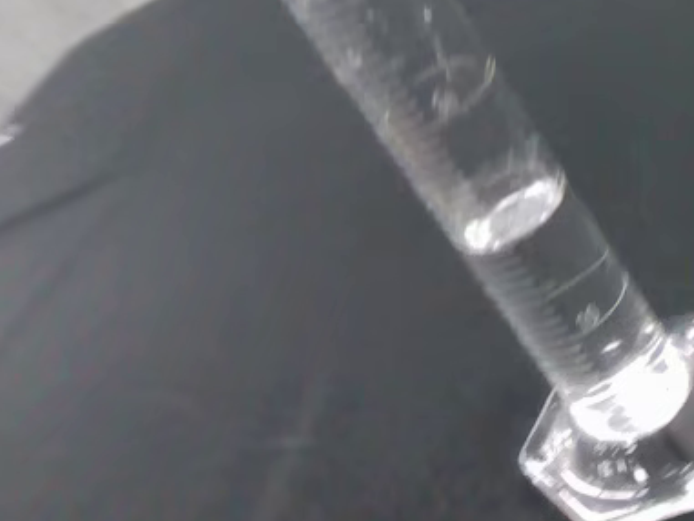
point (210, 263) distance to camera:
46.5cm
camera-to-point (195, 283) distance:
46.0cm
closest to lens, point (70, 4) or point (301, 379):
Point (301, 379)
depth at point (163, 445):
37.6cm
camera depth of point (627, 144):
34.7cm
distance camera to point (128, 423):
40.1cm
